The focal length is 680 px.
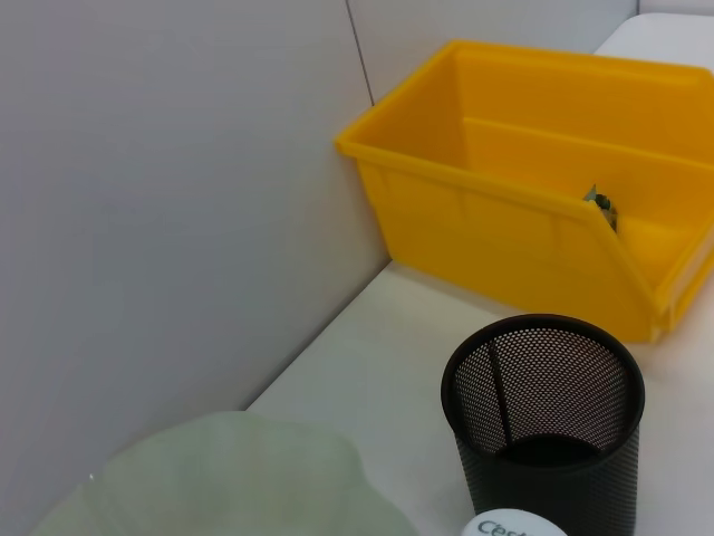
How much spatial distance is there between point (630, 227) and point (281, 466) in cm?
29.3

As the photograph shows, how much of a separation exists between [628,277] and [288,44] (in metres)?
0.235

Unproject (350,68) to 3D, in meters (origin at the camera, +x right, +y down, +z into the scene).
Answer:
(0.001, -0.134, 0.453)

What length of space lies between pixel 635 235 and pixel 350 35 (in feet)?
0.786

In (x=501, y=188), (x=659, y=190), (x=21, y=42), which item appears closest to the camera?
(x=21, y=42)

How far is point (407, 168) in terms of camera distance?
421 millimetres

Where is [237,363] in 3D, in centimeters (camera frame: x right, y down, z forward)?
(-7.6, 6.3, 46.0)

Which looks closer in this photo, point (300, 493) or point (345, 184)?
point (300, 493)

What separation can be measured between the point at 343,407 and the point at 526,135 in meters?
0.240

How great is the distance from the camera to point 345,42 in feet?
1.453

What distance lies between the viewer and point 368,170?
0.466 metres

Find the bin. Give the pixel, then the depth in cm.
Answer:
(523, 223), 38.7 cm

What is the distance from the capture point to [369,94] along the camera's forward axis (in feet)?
1.560

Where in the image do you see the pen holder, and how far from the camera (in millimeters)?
(548, 424), 370 millimeters

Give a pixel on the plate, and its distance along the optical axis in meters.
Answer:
[223, 479], 0.410 meters

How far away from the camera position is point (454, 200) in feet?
1.371

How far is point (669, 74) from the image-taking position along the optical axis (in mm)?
408

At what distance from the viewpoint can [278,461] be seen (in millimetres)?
403

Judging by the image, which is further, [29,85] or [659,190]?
[659,190]

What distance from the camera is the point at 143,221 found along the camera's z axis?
1.231ft
